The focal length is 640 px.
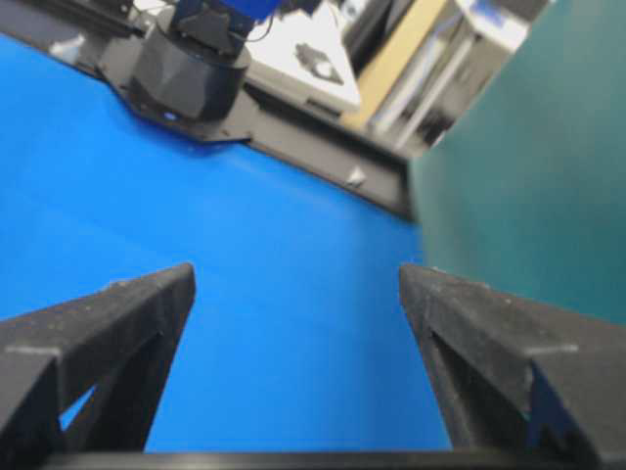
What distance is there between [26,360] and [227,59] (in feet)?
2.232

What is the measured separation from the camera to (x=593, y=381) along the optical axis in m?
0.082

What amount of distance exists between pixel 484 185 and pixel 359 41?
162.5 cm

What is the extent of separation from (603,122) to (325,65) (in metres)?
0.654

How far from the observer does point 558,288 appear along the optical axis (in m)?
0.608

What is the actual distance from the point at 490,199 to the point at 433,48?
5.498 feet

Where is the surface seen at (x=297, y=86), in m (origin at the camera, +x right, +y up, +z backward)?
(-0.020, 0.277, -1.122)

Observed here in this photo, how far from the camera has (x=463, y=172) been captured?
85.2 centimetres

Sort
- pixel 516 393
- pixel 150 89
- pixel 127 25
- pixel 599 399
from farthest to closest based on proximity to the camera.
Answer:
pixel 127 25 > pixel 150 89 > pixel 516 393 > pixel 599 399

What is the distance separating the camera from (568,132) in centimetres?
68.9

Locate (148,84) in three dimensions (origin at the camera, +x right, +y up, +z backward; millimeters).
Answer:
(-185, 183, -732)

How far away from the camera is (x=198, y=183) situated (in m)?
0.683

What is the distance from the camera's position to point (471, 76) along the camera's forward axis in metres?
2.673

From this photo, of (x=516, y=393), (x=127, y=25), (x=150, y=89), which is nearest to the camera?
(x=516, y=393)

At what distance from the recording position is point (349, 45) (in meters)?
2.290

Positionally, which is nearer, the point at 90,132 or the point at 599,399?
the point at 599,399

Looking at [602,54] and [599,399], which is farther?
[602,54]

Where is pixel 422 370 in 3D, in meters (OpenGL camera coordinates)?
(0.117, -0.131, -0.659)

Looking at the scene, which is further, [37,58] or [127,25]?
[127,25]

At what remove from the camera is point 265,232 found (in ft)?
2.240

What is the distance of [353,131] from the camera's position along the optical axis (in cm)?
94.2

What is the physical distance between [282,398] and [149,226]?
0.667 feet
